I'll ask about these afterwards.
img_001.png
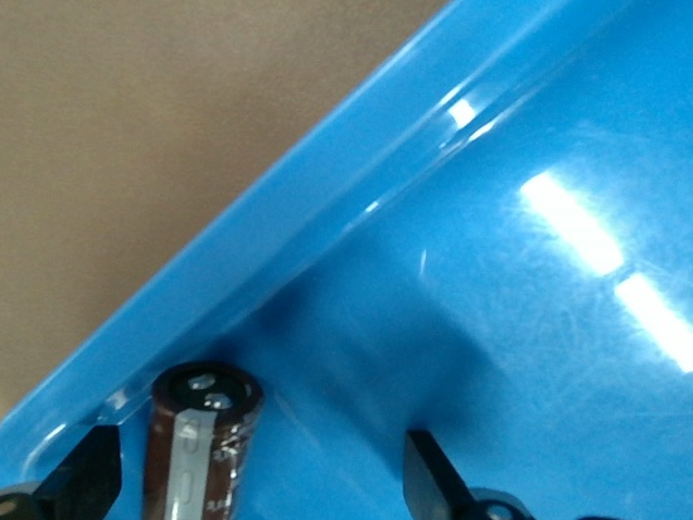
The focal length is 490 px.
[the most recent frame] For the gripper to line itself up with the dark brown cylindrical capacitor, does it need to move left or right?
left
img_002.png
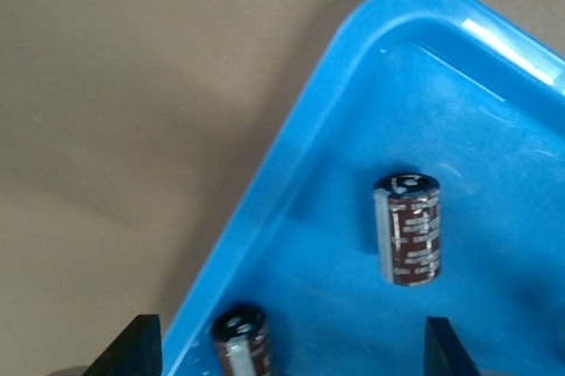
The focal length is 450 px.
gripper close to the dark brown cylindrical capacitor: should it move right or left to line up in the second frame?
right
